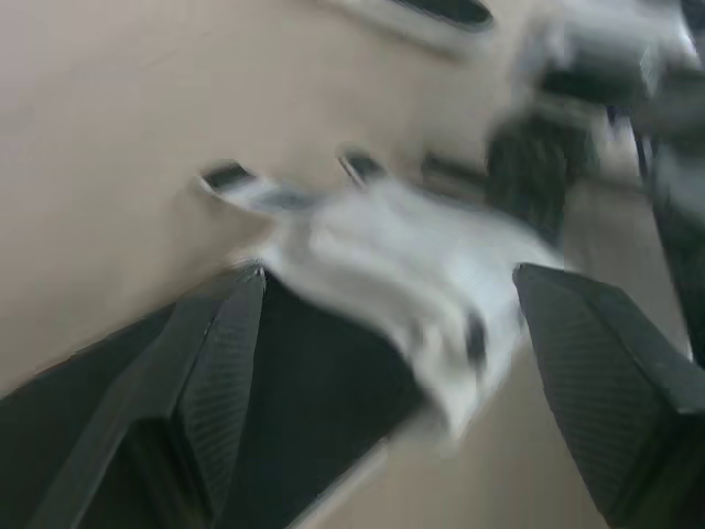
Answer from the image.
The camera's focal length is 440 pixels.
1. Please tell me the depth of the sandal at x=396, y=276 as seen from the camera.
about 13.2 cm
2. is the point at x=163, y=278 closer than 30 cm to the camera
yep
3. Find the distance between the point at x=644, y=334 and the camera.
about 6.6 cm
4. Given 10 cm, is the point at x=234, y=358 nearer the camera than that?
yep
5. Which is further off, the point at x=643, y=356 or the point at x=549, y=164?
the point at x=549, y=164
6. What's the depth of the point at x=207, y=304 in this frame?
about 7.6 cm
